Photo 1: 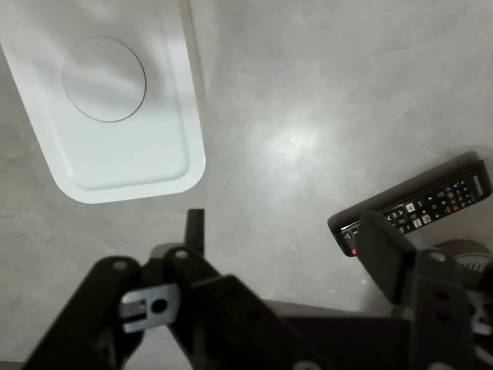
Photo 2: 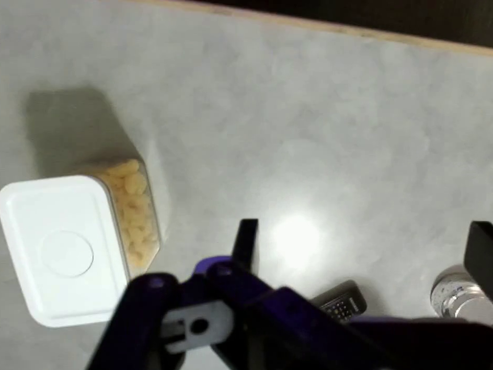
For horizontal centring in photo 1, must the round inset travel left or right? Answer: right
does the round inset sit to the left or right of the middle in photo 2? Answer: left
